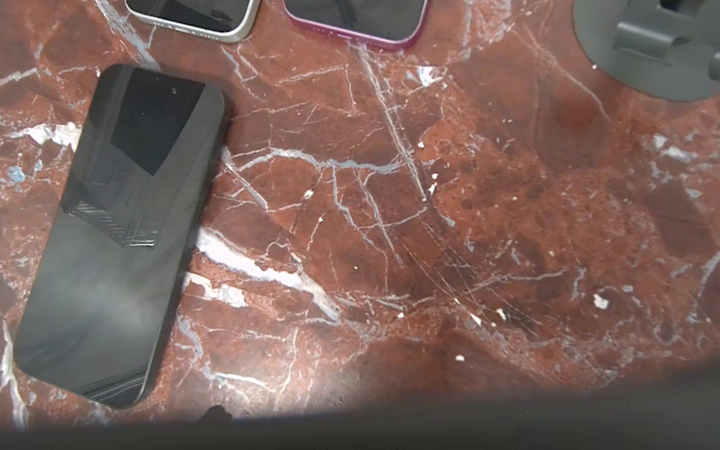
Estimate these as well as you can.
Input: Locate a black flat phone and estimate the distance from the camera (centimetres). Write "N/A" for anything that's not in the picture.
Output: (123, 241), 19.1 cm
Input: How far are pixel (11, 206) and pixel (366, 380) from each other in centimetres?
Output: approximately 20.3 cm
